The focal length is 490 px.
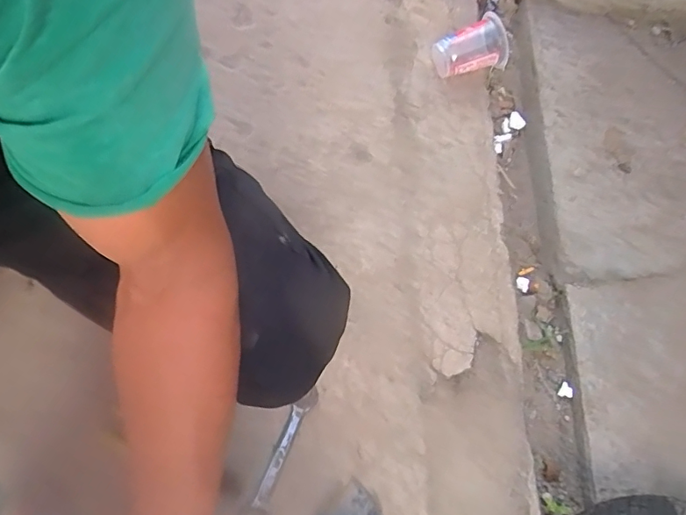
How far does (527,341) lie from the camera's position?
765 mm

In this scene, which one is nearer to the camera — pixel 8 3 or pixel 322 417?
pixel 8 3

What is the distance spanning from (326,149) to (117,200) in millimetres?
581

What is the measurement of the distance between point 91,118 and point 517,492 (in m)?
0.712

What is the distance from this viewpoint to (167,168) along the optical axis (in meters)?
0.232

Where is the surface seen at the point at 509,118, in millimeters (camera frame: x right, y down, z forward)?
(288, -241, 856)

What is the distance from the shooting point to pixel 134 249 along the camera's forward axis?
272 mm

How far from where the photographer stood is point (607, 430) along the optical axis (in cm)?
71.6

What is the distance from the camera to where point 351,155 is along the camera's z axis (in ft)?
2.542

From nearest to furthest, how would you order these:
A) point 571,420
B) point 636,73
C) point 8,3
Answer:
point 8,3 → point 571,420 → point 636,73

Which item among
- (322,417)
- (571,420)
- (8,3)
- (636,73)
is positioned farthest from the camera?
(636,73)

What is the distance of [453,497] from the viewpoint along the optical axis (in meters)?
0.685

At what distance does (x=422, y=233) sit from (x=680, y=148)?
1.501 ft

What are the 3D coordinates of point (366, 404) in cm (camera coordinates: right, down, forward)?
(3.1, 20.2, 68.5)

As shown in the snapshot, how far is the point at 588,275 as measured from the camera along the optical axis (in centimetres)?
75.7

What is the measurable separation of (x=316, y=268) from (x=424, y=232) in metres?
0.335

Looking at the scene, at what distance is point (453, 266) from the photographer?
744mm

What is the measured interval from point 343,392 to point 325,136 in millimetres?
395

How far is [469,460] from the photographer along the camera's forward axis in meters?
0.704

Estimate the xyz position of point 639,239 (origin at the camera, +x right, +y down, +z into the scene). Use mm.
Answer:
(456, -30, 777)

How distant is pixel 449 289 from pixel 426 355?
102 millimetres

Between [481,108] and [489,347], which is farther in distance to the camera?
[481,108]

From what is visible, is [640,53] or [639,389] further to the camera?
[640,53]
